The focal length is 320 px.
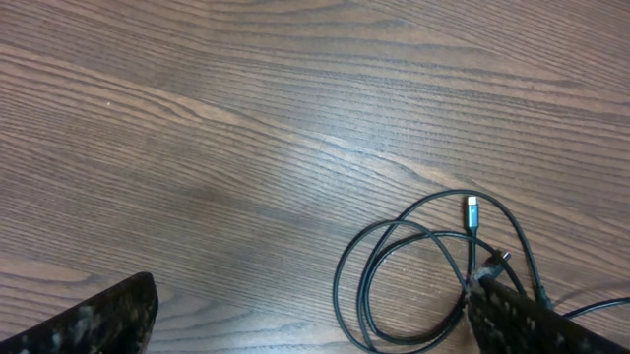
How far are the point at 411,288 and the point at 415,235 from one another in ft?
0.162

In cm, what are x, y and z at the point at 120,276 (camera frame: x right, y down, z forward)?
(-16.3, 8.3, 26.4)

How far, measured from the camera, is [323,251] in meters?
0.283

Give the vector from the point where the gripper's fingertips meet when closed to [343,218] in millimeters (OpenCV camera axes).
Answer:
(25, 3, 189)

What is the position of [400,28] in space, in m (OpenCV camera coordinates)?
(0.076, -0.135, 0.287)

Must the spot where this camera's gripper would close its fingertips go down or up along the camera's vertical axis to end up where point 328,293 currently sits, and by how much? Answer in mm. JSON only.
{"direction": "down", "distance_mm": 69}

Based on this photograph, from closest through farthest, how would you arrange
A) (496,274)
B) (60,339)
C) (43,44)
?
(60,339), (43,44), (496,274)

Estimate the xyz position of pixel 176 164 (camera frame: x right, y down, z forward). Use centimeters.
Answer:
(-11.7, -1.1, 26.7)

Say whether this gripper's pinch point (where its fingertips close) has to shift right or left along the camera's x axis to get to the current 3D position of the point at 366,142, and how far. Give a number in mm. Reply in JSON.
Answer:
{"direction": "right", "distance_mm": 46}

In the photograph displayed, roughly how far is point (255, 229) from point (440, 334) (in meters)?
0.198

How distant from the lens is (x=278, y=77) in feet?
0.904

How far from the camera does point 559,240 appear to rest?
1.015 feet

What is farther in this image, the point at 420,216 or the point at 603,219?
the point at 603,219

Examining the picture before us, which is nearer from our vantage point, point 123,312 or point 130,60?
point 123,312

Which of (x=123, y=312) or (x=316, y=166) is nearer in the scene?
(x=123, y=312)

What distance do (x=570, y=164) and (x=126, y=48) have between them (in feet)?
1.372

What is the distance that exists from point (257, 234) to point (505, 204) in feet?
0.765

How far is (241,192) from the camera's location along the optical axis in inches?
10.78

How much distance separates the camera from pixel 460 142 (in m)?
0.296

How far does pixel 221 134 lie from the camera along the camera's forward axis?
0.271m

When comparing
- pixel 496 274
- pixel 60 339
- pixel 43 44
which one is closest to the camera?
pixel 60 339

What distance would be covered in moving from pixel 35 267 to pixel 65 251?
26 mm

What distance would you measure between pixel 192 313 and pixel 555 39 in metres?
0.420

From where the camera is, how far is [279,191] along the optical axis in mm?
277

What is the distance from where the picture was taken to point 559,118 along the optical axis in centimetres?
30.7

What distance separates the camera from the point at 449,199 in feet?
0.969

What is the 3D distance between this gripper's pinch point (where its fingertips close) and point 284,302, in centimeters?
20.1
